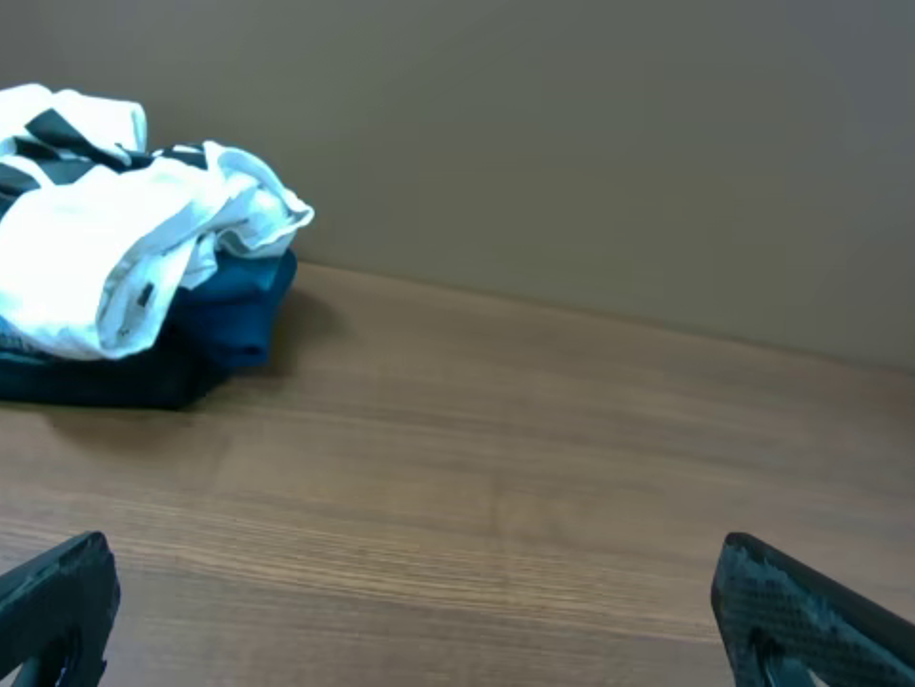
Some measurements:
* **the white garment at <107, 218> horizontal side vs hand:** Left.
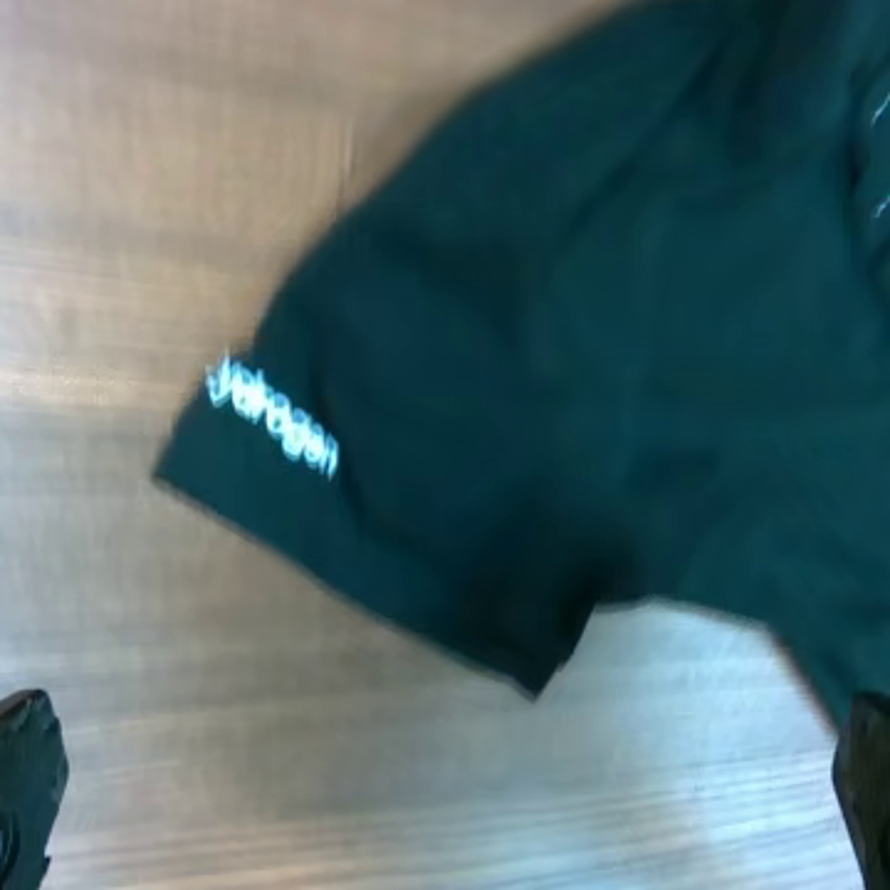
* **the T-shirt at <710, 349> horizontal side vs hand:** Right.
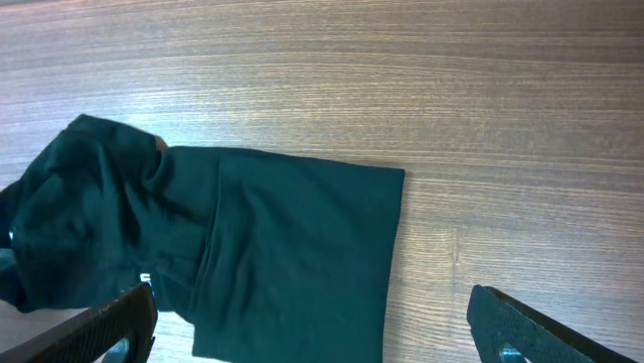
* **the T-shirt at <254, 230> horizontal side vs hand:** Left.
